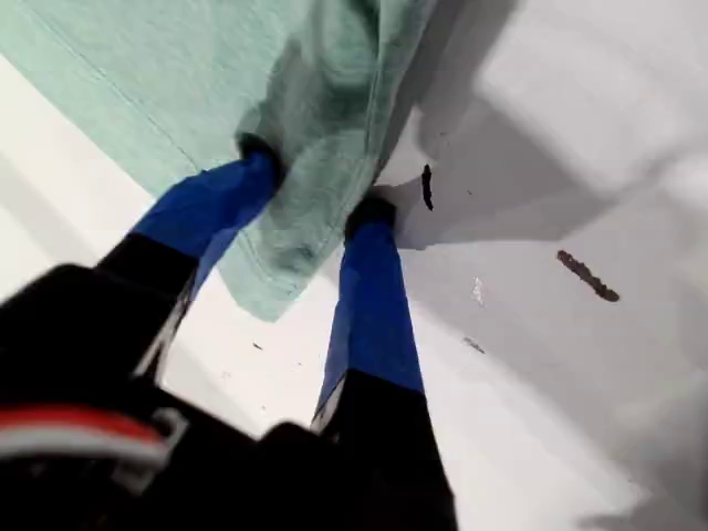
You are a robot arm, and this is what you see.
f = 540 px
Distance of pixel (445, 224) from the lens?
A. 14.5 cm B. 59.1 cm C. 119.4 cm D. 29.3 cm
A.

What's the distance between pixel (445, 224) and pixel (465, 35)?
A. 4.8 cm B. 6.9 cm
A.

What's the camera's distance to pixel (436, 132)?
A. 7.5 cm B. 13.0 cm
B.

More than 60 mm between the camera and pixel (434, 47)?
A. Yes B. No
A.

